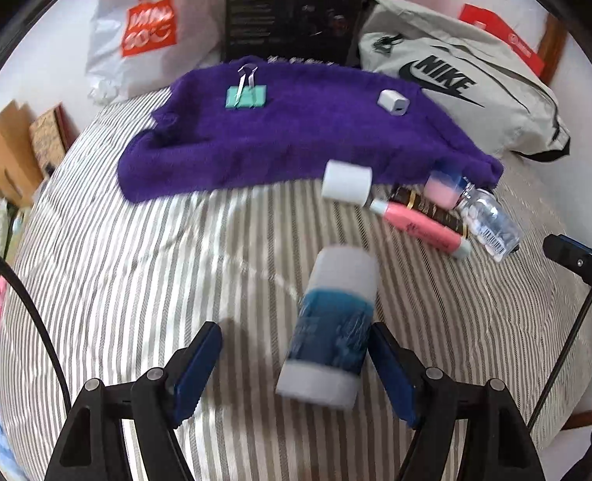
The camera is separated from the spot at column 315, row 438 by 9.0 cm.
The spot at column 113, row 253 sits 13.6 cm from the camera.
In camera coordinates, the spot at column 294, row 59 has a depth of 32.3 cm.
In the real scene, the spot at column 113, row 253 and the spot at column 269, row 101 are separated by 22.5 cm, point to point.
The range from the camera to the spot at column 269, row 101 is 24.4 cm.
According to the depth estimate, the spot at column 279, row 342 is 11.8 cm from the camera.
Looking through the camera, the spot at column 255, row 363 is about 11.0 cm away.
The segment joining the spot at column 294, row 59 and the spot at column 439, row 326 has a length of 42.4 cm.
